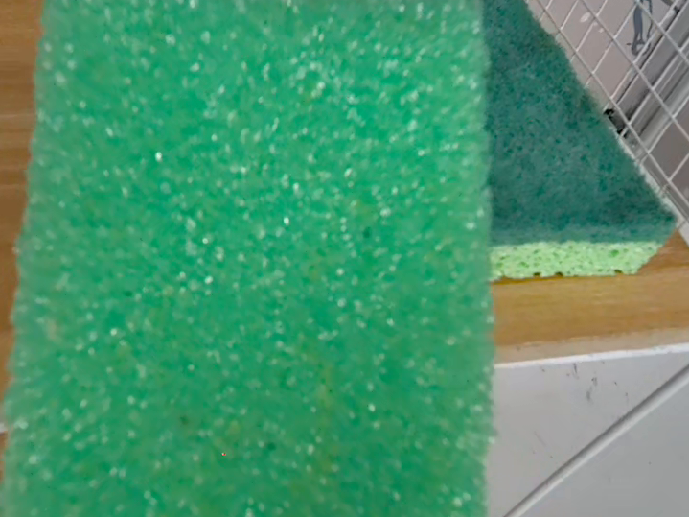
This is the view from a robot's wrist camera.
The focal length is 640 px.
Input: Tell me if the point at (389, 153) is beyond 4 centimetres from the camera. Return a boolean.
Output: True
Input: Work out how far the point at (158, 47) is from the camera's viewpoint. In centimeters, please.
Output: Approximately 9.1 centimetres
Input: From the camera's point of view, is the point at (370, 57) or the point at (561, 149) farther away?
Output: The point at (561, 149)
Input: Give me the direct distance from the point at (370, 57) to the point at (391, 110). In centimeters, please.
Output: Approximately 0.8 centimetres
